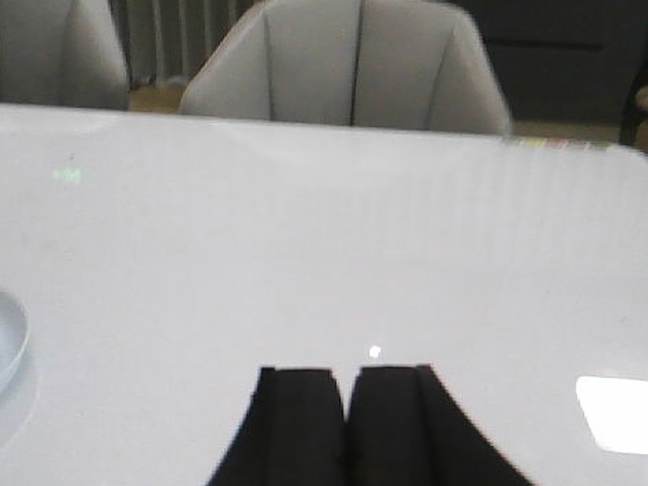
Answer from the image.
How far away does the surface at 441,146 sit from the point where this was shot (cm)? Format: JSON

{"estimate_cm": 83.7}

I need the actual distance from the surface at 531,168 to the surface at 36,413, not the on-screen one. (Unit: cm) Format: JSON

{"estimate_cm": 58.2}

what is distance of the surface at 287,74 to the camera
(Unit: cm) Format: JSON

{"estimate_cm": 106.2}

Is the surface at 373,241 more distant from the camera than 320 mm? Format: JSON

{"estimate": true}

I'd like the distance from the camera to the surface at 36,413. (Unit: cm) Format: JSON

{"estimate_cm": 38.0}

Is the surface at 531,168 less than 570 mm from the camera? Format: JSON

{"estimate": false}

